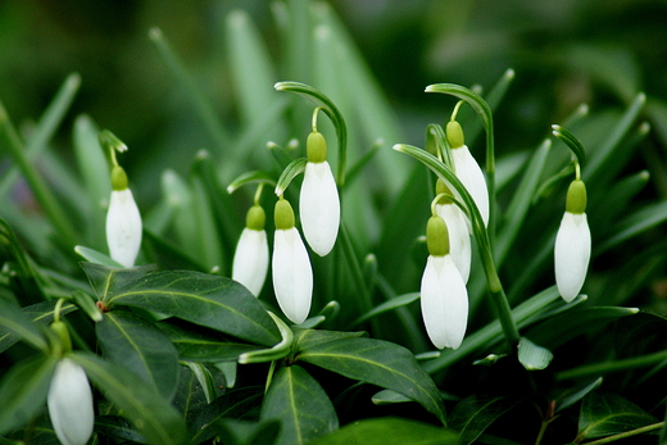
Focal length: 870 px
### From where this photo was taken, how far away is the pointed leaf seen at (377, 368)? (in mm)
177

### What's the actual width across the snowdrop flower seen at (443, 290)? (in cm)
0.9

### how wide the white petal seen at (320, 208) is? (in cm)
0.9

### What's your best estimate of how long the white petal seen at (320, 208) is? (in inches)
0.8

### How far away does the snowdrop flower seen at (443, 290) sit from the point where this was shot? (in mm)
181

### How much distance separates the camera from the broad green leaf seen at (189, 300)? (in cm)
18.0

